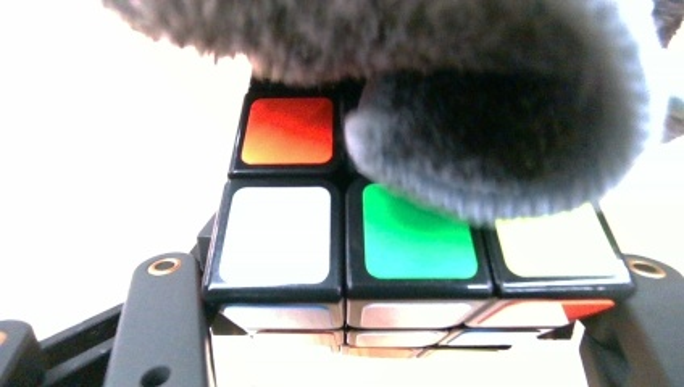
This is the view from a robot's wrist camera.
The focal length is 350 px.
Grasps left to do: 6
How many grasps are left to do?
6 grasps
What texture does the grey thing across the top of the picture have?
soft and fuzzy
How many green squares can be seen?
one
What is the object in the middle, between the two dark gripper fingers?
It is a puzzle cube with coloured squares.
What's the range from the camera to the spot at pixel [20, 207] (inches)? Roughly is fine.
Roughly 8 inches
